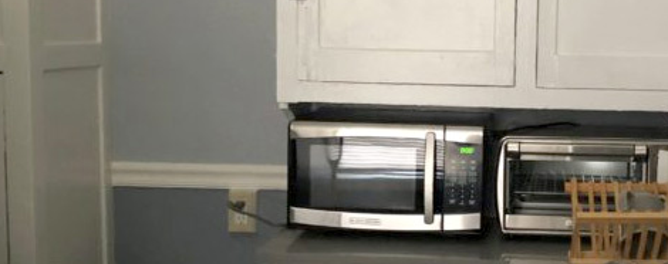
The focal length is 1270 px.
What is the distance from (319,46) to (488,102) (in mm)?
402

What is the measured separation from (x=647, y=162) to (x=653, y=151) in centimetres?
3

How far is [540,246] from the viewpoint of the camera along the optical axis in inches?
110

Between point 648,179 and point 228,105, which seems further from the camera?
point 228,105

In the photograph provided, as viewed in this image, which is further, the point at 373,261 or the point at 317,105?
the point at 317,105

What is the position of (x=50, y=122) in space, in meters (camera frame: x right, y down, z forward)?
(-0.62, -0.02, 2.87)

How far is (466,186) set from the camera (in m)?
2.79

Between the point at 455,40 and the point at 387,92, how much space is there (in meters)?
0.19

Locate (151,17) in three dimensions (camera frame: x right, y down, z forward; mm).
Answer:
(-444, -279, 3168)

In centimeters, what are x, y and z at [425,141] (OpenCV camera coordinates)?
(20, 2, 279)

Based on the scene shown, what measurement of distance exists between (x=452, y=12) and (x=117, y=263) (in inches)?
43.9

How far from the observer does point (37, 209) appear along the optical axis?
2824 millimetres

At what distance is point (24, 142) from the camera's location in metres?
2.79

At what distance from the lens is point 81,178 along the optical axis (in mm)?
3064

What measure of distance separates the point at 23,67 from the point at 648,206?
57.5 inches

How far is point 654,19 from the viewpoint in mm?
2727

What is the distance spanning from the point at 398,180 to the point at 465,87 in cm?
26

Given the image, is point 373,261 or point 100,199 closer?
point 373,261

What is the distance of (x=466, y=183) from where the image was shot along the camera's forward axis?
279 cm

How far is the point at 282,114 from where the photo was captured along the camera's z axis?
318cm

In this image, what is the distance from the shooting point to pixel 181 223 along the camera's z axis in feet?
10.7
